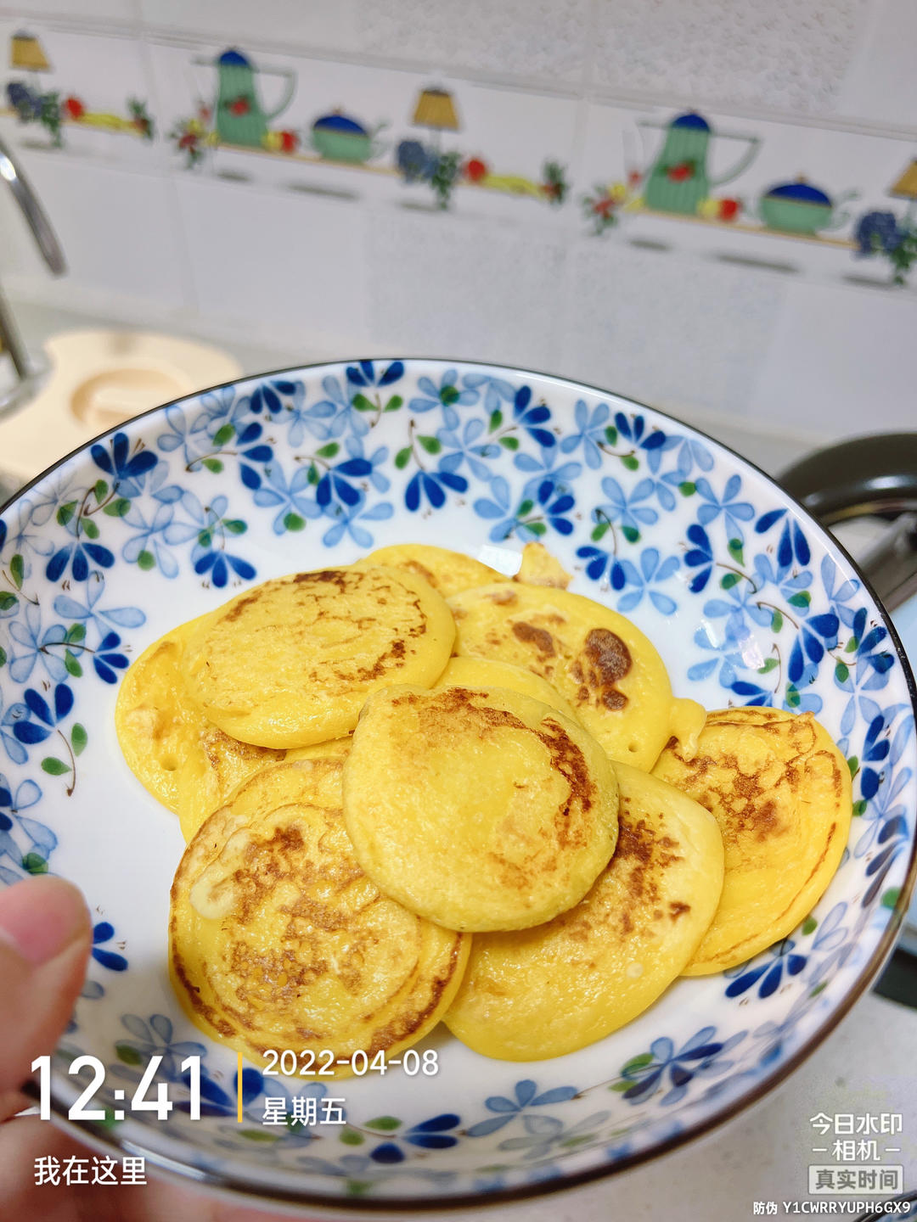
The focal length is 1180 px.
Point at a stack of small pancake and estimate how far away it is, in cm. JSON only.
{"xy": [458, 814], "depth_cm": 27.2}
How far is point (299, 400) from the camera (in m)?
0.355
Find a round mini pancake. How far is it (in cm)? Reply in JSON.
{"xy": [300, 930], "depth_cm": 27.6}
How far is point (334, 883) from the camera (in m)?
0.279
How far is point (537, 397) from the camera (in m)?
0.353
